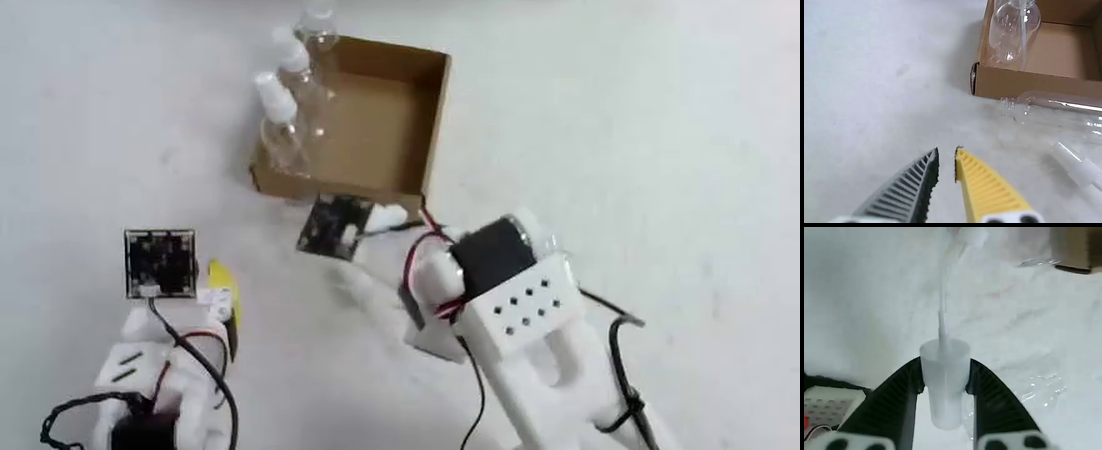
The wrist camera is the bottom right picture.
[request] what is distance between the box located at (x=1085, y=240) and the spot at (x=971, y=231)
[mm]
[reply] 93 mm
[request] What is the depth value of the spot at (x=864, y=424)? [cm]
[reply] 8.6 cm
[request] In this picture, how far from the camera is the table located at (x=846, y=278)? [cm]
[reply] 21.3 cm
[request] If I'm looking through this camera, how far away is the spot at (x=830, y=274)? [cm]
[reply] 21.0 cm
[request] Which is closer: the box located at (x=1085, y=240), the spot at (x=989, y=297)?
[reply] the box located at (x=1085, y=240)
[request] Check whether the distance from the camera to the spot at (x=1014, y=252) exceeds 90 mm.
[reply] yes
